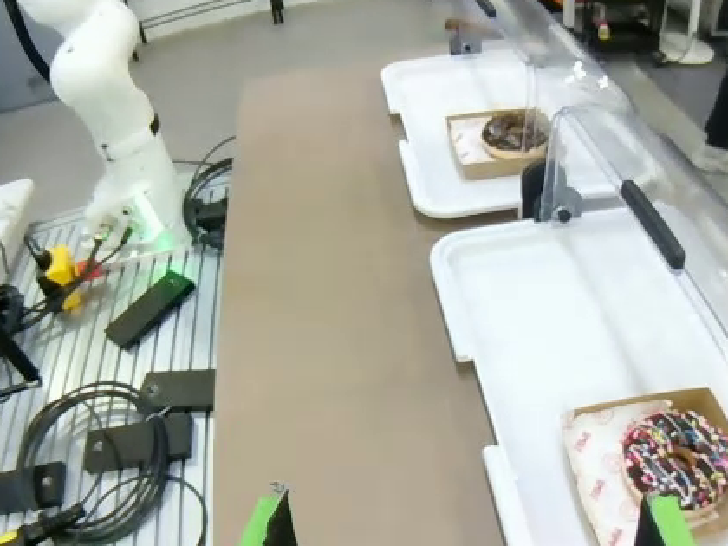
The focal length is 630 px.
(1) In this picture, how far from the camera is the point at 706,422? I need it in millimetres.
Solution: 452 millimetres
(2) Find which of the point at 245,65 and the point at 375,451 lies farther from the camera.
Solution: the point at 245,65
(3) Taking the point at 188,227 as the reference, how far behind it is the point at 42,167 in depth? I need it in millimetres.
Solution: 2000 millimetres
(4) Say which is nearer to the lens: the point at 597,494 or the point at 104,23.
Solution: the point at 597,494
